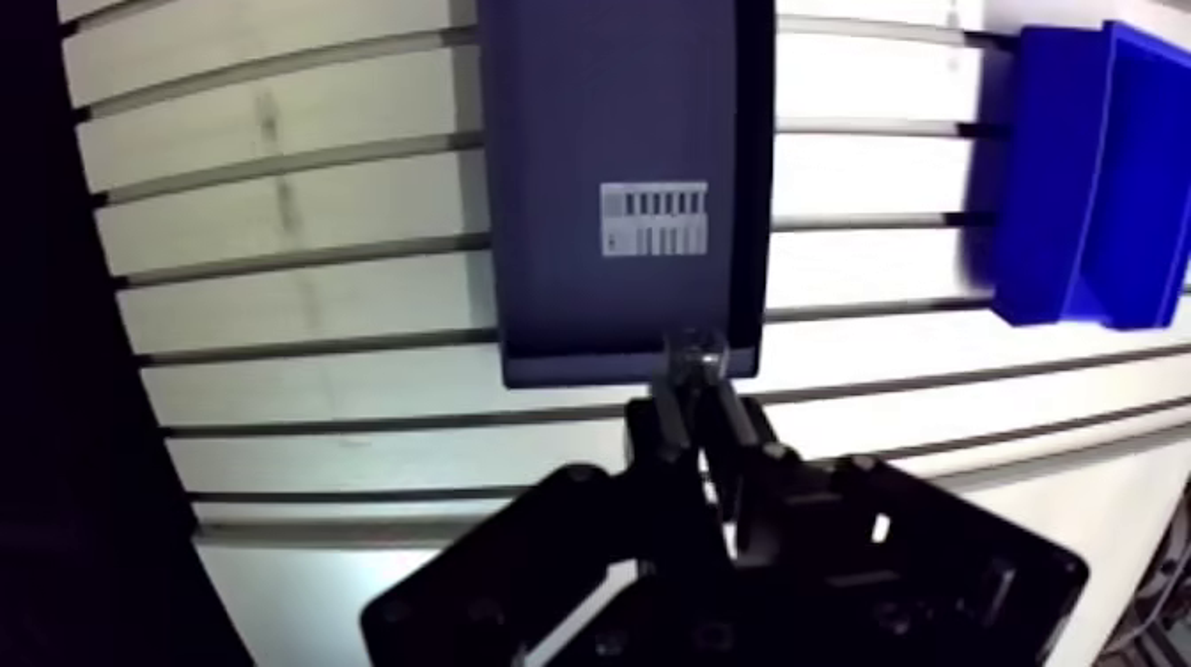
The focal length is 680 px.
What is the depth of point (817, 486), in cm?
12.0
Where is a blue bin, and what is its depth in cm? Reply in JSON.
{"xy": [1106, 233], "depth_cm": 31.6}
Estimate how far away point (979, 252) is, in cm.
33.3
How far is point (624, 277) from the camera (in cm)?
32.9
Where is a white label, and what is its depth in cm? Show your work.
Pixel: (651, 211)
Opposite edges: (601, 220), (705, 218)
Span in the image = √((705 − 601)² + (220 − 218)²) = 104 px
Actual span ≈ 5.0 cm
Depth = focal length × actual span ÷ span in the image = 680 × 5.0 ÷ 104 = 32.7 cm
